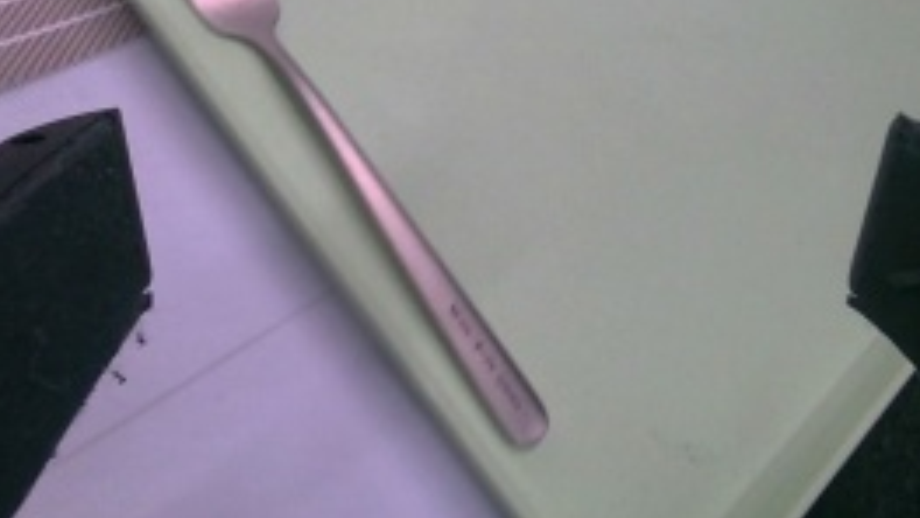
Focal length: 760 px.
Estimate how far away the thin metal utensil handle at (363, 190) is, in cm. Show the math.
Real span ≈ 13.1 cm
Endpoints: (256, 37), (537, 438)
Span in pixels = √((537 - 256)² + (438 - 37)²) = 490 px
Depth = focal length · real span / span in pixels = 760 · 13.1 / 490 = 20.3 cm
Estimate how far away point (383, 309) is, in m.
0.182
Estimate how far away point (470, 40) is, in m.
0.237
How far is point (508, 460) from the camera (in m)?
0.180
